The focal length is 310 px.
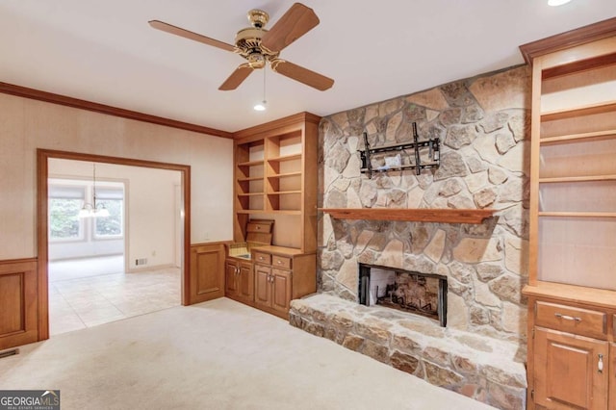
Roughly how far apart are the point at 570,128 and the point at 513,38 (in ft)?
2.93

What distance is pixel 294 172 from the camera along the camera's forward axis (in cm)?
439

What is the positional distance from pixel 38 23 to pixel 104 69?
0.72 m

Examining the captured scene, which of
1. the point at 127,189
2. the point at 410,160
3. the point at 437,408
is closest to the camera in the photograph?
the point at 437,408

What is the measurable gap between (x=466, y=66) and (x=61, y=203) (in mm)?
10619

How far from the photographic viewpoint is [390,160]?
11.5 feet

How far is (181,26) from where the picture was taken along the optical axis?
6.99ft

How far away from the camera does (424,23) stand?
210 centimetres

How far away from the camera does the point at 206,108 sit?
3.96 m

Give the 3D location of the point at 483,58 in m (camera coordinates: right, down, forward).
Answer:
(1.48, -1.23, 2.58)

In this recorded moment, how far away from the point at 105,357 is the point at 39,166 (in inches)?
87.3

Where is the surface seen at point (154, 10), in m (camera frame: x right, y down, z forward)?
(-0.98, -1.25, 1.96)

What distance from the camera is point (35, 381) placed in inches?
104

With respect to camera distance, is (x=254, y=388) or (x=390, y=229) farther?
(x=390, y=229)

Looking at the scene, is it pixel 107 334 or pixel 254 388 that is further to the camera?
pixel 107 334

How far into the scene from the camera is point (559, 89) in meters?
2.54

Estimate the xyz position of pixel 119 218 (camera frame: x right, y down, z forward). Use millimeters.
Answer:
(-6102, 453, 9930)

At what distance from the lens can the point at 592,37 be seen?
85.9 inches

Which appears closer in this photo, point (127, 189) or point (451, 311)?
point (451, 311)

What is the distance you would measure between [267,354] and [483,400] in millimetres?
1958

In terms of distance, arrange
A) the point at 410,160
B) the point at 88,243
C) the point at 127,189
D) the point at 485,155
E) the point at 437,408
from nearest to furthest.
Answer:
the point at 437,408
the point at 485,155
the point at 410,160
the point at 127,189
the point at 88,243

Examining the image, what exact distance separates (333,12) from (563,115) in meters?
2.00
